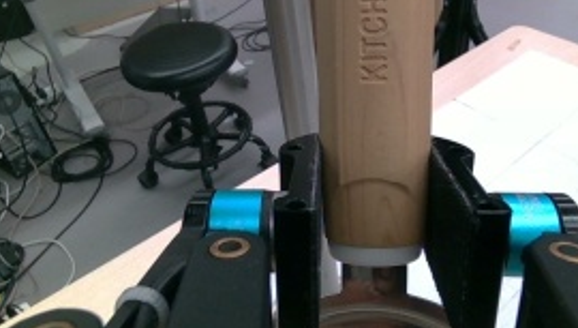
camera distance the spot at (31, 251) minus the handle at pixel (373, 56) ... 4 ft
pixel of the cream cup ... Cream cup not visible
farthest of the spot at (531, 56) and the spot at (260, 78) ... The spot at (260, 78)
the spot at (67, 16) observed depth ... 6 ft
